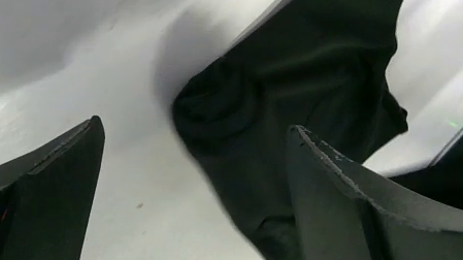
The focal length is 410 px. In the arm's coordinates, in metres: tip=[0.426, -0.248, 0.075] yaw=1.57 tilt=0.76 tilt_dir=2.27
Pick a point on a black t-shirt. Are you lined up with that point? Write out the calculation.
Black t-shirt: at (316, 71)
Going straight down, the gripper lands at: (126, 79)
Offset right in the image ~ 0.127 m
Offset up in the image ~ -0.023 m
Image right, in the arm's axes = (cos(yaw), sin(yaw)) = (cos(1.57), sin(1.57)) = (0.001, 1.000)
Image up, in the arm's axes = (-sin(yaw), cos(yaw)) = (-1.000, 0.001)
Move = offset right * image right + offset up * image up = 0.127 * (0.001, 1.000) + (-0.023) * (-1.000, 0.001) = (0.023, 0.127) m
Target = tip + move = (0.426, -0.248) + (0.023, 0.127) = (0.449, -0.121) m
Length of the move = sqrt(0.023**2 + 0.127**2) = 0.129 m
Lined up (within 0.02 m)? 0.129 >= 0.02, so no
